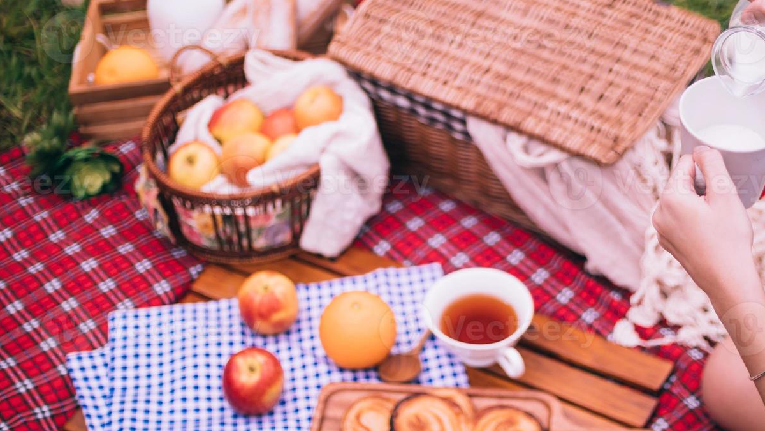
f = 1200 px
Give the 3D distance separating the wooden tray at pixel (x=535, y=403) and the wooden crate at pixel (x=132, y=95). No need to be exact.
0.6 meters

is the woven basket with apples at pixel (x=240, y=153) thinner than 0.091 meters across
Write 1 for yes and 0 for no.
0

